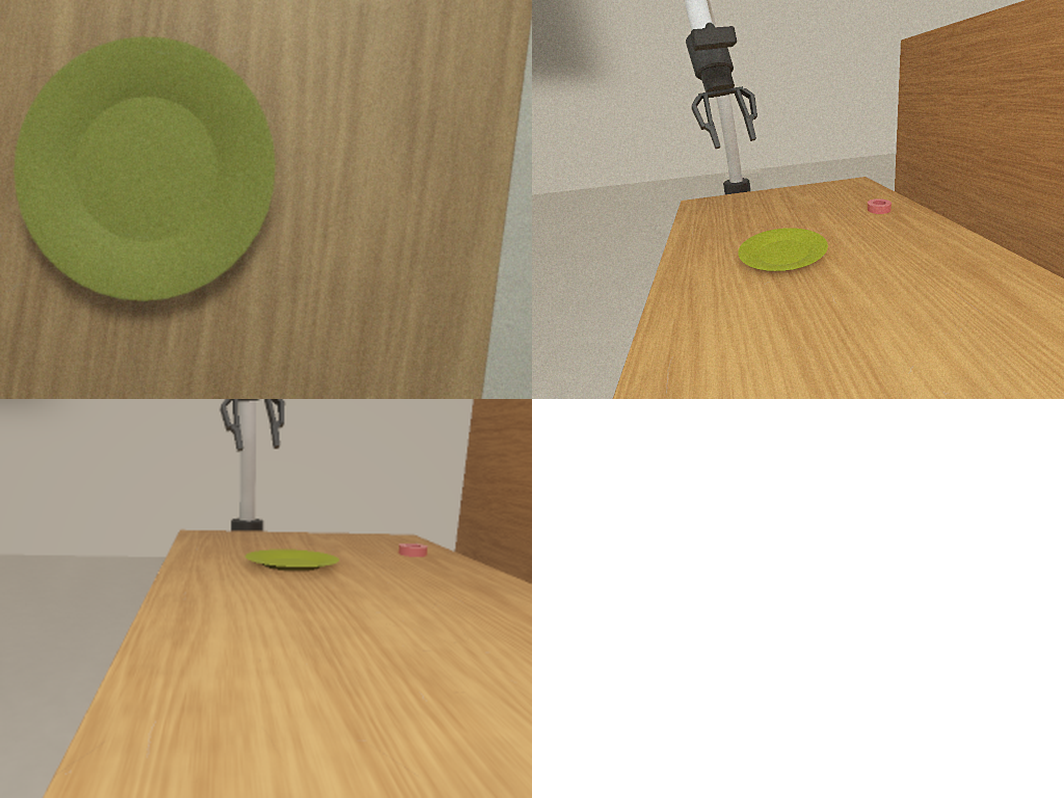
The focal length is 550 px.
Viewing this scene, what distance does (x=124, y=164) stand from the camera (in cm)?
36.0

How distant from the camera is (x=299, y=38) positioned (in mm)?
370

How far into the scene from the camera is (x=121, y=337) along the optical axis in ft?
1.18

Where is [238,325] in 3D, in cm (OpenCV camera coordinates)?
(-1.8, 8.3, 36.1)

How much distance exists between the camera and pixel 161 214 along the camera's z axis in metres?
0.36

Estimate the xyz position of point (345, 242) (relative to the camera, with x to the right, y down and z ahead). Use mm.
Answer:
(51, 28, 365)

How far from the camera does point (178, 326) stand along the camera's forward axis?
1.180ft

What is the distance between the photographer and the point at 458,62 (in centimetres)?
37.2

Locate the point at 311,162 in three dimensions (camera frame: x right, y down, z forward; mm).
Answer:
(30, -25, 367)

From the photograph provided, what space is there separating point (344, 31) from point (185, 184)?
146 millimetres

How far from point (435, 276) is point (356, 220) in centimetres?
6.0

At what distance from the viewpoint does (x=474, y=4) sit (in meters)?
0.37

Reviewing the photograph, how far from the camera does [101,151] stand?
360mm

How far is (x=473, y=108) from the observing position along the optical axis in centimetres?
37.1
